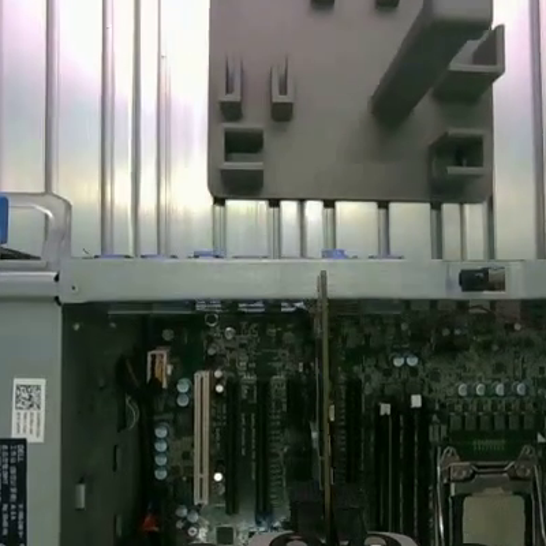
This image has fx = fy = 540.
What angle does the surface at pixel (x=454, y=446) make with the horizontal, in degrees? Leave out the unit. 7
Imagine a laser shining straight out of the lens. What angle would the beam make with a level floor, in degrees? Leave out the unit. 85
